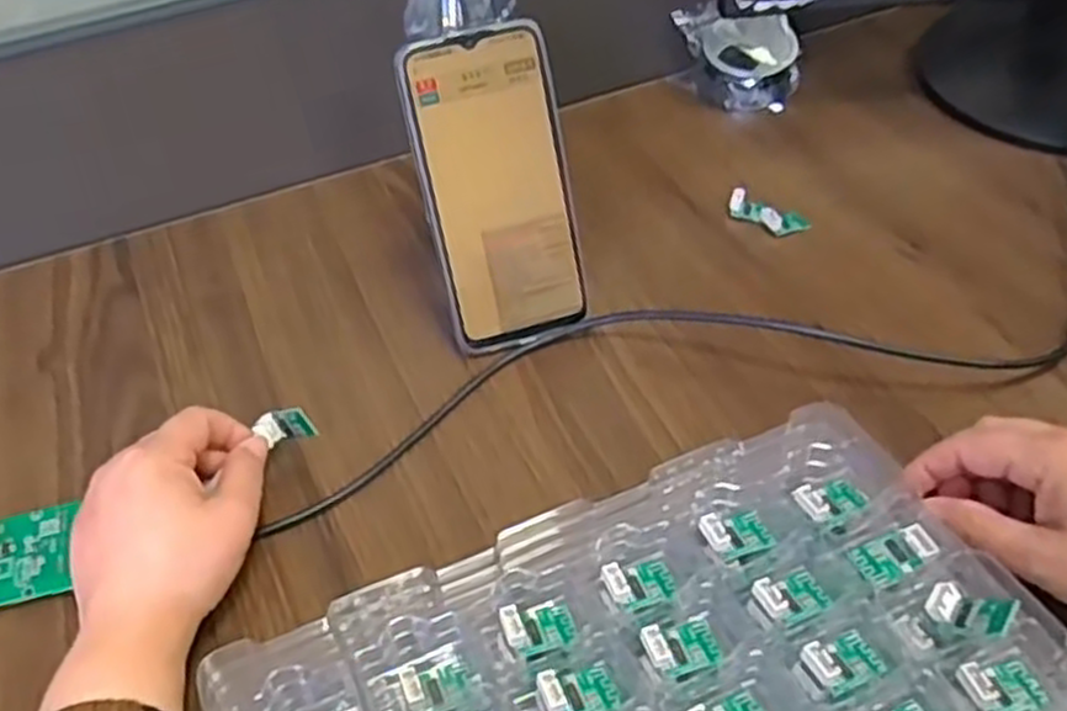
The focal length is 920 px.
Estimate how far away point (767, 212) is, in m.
0.56
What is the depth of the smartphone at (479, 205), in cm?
48.9
